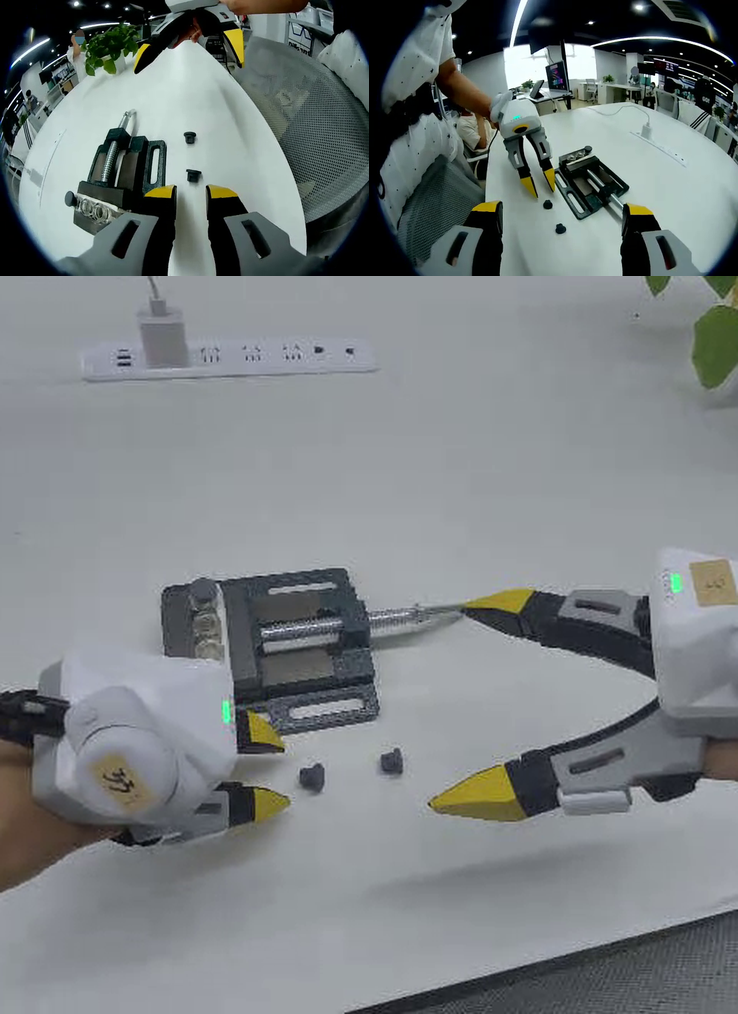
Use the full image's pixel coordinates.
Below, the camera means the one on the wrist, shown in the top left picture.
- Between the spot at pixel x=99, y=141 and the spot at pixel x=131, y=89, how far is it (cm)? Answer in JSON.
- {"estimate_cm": 20.9}
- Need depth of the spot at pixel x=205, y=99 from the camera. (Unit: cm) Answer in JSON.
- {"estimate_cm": 25.6}
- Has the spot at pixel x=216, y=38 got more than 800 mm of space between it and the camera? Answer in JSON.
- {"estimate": true}
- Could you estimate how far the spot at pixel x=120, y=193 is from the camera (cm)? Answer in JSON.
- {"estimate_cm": 9.3}
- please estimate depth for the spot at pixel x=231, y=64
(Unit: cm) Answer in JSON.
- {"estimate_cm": 221.1}
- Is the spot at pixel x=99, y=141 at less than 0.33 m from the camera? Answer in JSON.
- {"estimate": true}
